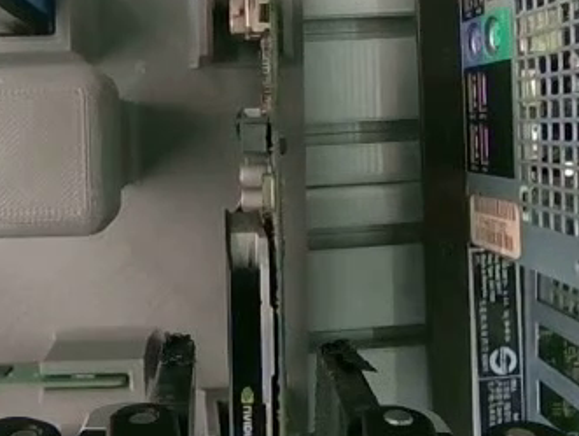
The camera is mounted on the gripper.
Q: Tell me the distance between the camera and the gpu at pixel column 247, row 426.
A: About 19.1 cm
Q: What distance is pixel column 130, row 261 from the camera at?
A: About 25.6 cm
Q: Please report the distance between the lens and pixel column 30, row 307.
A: About 25.3 cm
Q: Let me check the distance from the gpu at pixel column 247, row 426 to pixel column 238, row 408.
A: About 0.5 cm
